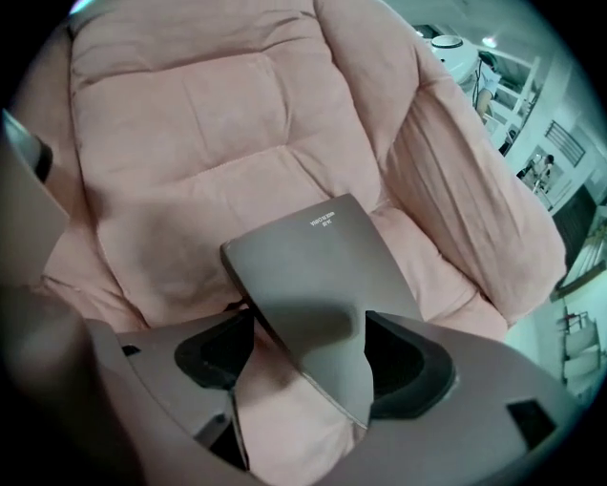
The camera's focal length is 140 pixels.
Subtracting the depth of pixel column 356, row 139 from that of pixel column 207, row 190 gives -4.7cm.
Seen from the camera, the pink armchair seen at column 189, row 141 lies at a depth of 9.9cm.
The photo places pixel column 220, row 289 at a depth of 11.8cm.
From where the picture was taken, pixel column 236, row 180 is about 13.8cm away.
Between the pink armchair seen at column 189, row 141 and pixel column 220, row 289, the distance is 14.3cm.
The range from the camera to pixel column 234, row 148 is 12.9cm.
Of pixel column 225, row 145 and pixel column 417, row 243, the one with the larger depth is pixel column 417, row 243.
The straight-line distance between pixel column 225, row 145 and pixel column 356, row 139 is 16.7cm.
